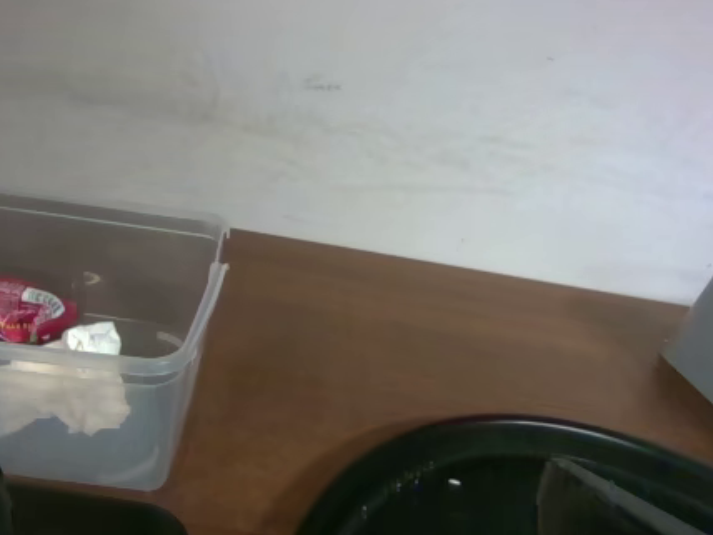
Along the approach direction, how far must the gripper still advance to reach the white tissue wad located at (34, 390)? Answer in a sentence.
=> Ignoring sideways offset, the white tissue wad located at (34, 390) is ahead of the fingertips along the approach axis by 0.132 metres.
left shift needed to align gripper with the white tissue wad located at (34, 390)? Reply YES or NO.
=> YES
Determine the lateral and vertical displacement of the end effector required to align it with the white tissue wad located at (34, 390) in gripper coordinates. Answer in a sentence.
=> To line the gripper up with the white tissue wad located at (34, 390) in its own frame, it should move 0.111 metres left and 0.074 metres down.
